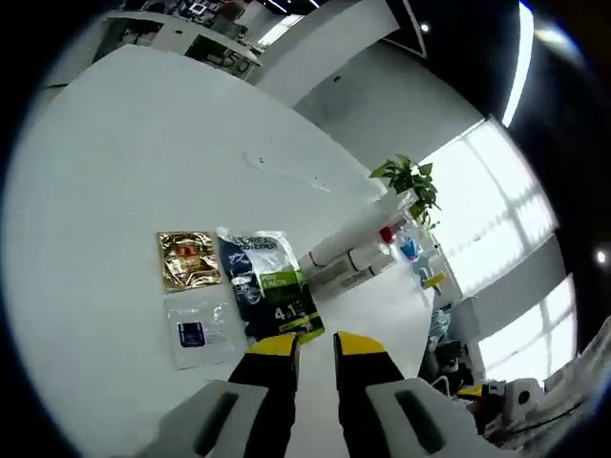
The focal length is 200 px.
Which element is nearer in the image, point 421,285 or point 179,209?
point 179,209

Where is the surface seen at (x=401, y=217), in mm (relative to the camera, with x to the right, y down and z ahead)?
(113, -32, 246)

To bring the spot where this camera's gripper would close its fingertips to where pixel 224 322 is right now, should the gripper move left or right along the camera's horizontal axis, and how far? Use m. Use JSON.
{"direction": "left", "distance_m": 0.084}

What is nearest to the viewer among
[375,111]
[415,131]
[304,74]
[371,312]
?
[371,312]

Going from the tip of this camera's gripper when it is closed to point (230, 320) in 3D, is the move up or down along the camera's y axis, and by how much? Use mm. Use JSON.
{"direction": "down", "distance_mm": 27}

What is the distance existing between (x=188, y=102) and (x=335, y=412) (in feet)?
1.923

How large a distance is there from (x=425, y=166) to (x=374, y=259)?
3.173ft

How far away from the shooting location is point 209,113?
12.43 inches

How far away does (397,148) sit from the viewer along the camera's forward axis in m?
2.244

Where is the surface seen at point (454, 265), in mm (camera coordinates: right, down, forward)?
(1665, 291, 1966)

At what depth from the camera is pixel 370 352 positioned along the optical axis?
83mm

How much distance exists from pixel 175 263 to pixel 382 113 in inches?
117.34

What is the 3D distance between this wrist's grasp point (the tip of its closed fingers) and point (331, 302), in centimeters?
19.0

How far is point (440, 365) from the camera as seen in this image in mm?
1312

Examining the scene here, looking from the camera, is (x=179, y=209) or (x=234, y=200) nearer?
(x=179, y=209)

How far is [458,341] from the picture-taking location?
1.274m

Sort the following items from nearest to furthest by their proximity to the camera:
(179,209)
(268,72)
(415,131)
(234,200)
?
(179,209) < (234,200) < (268,72) < (415,131)

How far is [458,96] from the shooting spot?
64.74 inches

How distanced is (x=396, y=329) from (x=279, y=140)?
0.575 m

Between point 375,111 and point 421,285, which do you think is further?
point 375,111

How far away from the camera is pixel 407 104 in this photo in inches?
81.44

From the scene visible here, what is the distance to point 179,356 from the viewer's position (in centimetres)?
11.8

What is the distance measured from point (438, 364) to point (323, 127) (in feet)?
11.018

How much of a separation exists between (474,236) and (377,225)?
2.407m

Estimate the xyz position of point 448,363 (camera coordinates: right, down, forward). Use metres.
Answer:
(1.218, 1.112, 1.285)

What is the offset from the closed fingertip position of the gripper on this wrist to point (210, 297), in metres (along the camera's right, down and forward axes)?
(-0.098, 0.004, 0.047)

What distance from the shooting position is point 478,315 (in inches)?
68.17
